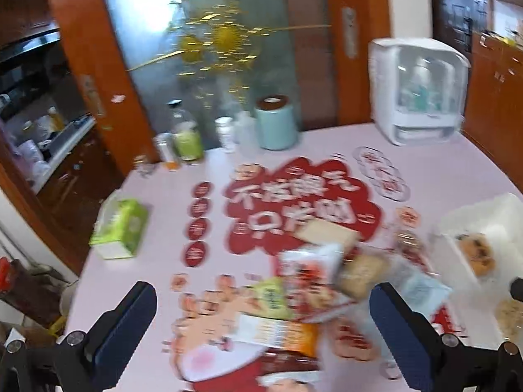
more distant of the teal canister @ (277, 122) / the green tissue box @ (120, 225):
The teal canister.
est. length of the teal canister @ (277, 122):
15.4 cm.
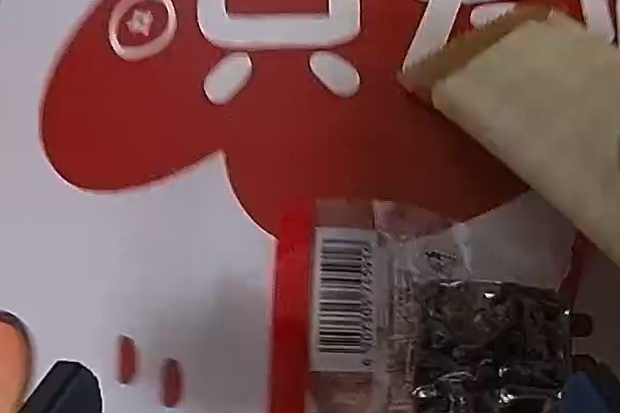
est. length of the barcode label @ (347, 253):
4.0 cm.
